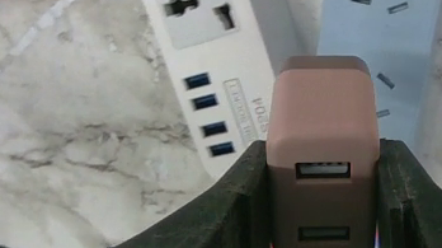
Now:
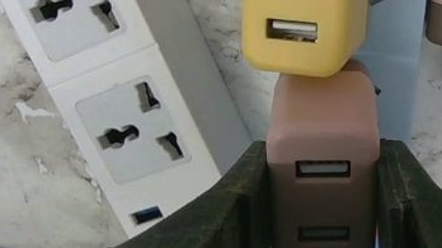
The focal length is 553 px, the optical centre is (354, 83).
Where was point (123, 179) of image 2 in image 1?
[181, 45]
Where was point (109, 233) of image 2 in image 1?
[162, 111]
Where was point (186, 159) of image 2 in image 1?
[236, 29]
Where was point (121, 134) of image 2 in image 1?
[183, 3]
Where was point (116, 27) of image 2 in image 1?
out of view
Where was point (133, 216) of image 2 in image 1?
[186, 82]
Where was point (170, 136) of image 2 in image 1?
[225, 7]
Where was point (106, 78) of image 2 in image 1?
out of view
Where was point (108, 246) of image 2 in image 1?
[160, 124]
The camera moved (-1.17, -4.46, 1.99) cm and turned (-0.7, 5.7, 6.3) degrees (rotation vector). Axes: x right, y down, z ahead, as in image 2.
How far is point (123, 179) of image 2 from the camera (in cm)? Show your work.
Match in image 1: (181, 45)
Lens distortion: small
With the camera's turn undone = (181, 45) rotated by (0.7, -5.7, -6.3) degrees = (115, 60)
Parallax in y = 60 - 179 = -119 px
Pixels from centre = 60 - 83 = -23 px
Depth = (focal length × move down - pixels from centre × move ahead) / parallax = (553 × (-4.46) - (-23) × 1.99) / (-119) = (-2466.38 - (-45.77)) / (-119) = -2420.61 / (-119) = 20.3 cm
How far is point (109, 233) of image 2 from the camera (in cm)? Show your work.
Match in image 1: (162, 111)
Lens distortion: small
With the camera's turn undone = (162, 111) rotated by (0.7, -5.7, -6.3) degrees = (102, 130)
Parallax in y = 130 - 233 = -103 px
Pixels from centre = 130 - 83 = 47 px
Depth = (focal length × move down - pixels from centre × move ahead) / parallax = (553 × (-4.46) - 47 × 1.99) / (-103) = (-2466.38 - 93.53) / (-103) = -2559.91 / (-103) = 24.9 cm
